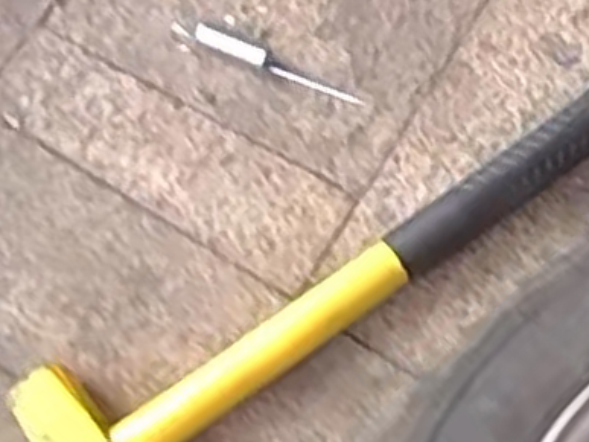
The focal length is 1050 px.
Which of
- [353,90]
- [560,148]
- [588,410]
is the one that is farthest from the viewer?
[353,90]

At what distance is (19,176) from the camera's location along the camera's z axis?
557 mm

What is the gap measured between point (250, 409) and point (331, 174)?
0.12 m

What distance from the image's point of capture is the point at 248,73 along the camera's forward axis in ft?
1.82

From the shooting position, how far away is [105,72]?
1.875 ft

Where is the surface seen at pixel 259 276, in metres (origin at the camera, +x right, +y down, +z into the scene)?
(-0.017, 0.027, 0.522)

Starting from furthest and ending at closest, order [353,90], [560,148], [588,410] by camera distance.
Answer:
[353,90] → [560,148] → [588,410]

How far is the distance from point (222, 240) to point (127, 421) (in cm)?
10.1

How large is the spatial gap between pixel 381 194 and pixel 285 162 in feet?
0.17

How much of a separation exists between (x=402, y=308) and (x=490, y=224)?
0.06 m

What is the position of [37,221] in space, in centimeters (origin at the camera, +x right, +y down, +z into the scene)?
(-12.6, 0.1, 54.5)

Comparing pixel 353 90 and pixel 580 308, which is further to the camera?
pixel 353 90

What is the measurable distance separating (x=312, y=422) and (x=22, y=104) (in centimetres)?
22.6

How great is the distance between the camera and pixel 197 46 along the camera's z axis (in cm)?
56.4

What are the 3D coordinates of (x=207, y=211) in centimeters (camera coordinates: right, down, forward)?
(-4.2, -0.5, 53.7)

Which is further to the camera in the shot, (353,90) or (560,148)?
(353,90)

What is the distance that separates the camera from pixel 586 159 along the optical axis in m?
0.51

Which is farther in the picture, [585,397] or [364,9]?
[364,9]

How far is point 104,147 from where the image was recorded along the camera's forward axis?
0.56 meters

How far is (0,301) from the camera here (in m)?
0.53

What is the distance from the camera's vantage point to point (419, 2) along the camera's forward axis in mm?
559

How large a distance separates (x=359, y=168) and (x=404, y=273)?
2.72 inches

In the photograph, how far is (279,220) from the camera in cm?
53.0
